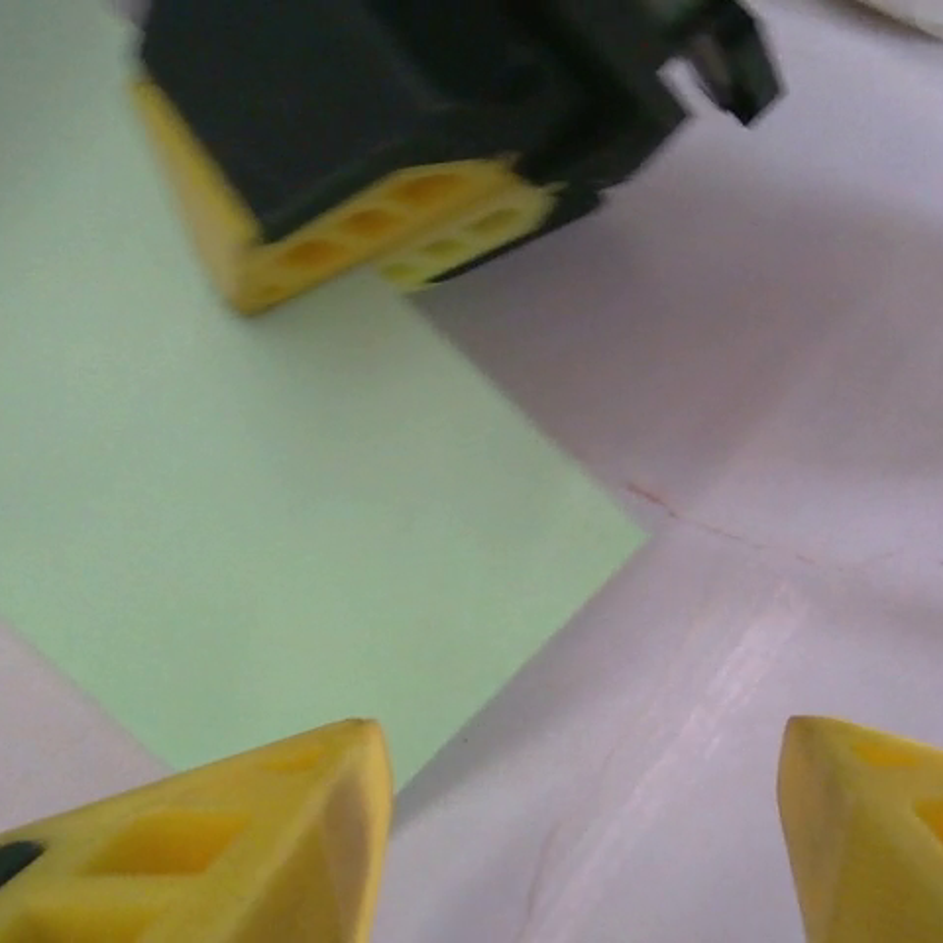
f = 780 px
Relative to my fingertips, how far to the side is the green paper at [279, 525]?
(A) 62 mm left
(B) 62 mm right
(A) 62 mm left
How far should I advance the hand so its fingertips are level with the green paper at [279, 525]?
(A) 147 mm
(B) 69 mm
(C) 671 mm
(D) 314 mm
(B) 69 mm
